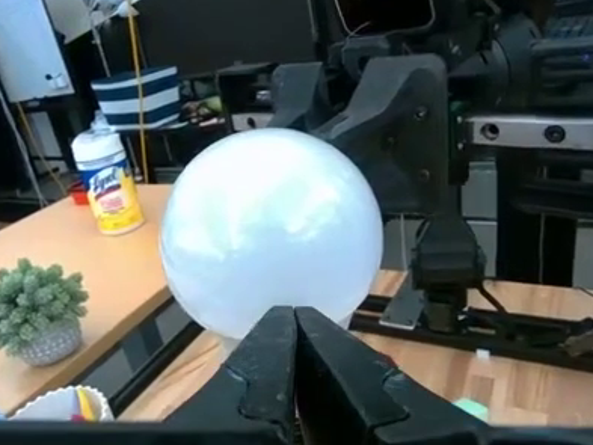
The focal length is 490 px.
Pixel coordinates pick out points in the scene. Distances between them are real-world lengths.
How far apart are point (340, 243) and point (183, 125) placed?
2.36 m

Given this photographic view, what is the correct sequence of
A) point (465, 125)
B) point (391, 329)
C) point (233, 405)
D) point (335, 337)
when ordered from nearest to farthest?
point (233, 405) → point (335, 337) → point (465, 125) → point (391, 329)

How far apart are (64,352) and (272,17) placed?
307.0 cm

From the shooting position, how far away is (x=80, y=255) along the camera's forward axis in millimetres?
995

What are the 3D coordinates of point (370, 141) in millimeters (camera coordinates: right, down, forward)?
(25, -28, 176)

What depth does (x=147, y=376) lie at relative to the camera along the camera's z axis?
695 mm

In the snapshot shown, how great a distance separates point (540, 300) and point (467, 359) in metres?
0.17

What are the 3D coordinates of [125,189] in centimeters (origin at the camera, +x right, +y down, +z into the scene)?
(-38.4, -7.5, 106.5)

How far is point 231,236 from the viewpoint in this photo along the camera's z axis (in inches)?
4.70

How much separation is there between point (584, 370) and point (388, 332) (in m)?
0.23

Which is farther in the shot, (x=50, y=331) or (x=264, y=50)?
(x=264, y=50)

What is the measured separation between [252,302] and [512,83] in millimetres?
125

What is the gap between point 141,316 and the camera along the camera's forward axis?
0.77 metres

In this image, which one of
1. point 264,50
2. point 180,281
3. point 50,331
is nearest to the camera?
point 180,281

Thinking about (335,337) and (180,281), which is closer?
(335,337)

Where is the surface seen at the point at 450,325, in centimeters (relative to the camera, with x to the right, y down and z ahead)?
(20.3, 13.8, 67.3)

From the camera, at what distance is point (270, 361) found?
0.07m

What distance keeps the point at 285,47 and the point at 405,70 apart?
3376 millimetres

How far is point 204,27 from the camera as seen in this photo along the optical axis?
3412 mm

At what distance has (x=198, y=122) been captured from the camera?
235.0 cm

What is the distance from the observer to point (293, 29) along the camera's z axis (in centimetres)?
329.9

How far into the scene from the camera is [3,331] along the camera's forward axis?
584 millimetres
